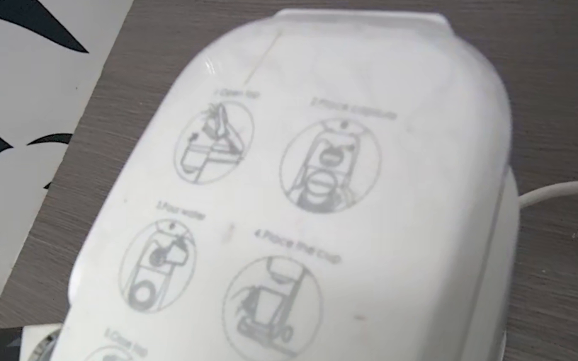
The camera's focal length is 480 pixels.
Check whether the distance from the camera to the point at x=438, y=44 exceeds 20 cm.
A. No B. Yes
A. No
Check whether the distance from the camera to the point at x=60, y=58 exceeds 90 cm.
A. No B. Yes
A. No
Check whether the distance from the camera to the point at x=341, y=168 exceeds 5.5 cm.
A. Yes B. No
A. Yes
Check whether the distance from the camera to the point at x=241, y=88 exceeds 10 cm.
A. No B. Yes
B. Yes
Check whether the distance from the camera to the point at x=380, y=300 exceeds 22 cm.
A. No B. Yes
A. No
Check whether the distance from the camera to the point at x=359, y=144 exceeds 6 cm.
A. Yes B. No
A. Yes
How far away does the point at x=374, y=168 sit from the point where this was shot?
A. 11.1 cm B. 90.3 cm C. 44.9 cm D. 22.4 cm
A. 11.1 cm
